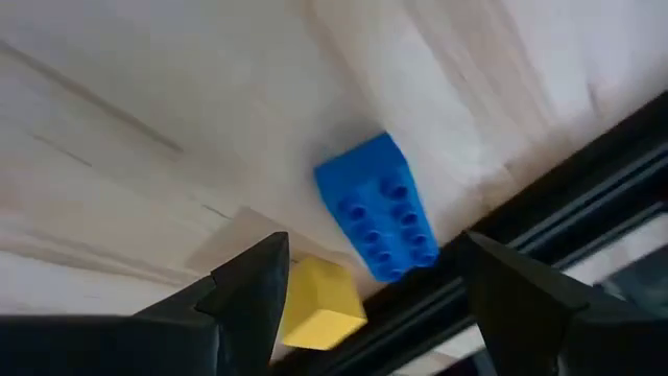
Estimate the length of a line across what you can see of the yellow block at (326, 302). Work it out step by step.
Physical size ≈ 4.1 cm
Opposite edges: (319, 348), (333, 263)
Apparent size = √((333 - 319)² + (348 - 263)²) = 86 px
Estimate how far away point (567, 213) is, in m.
0.17
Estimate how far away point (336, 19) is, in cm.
9.4
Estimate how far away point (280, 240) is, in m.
0.10
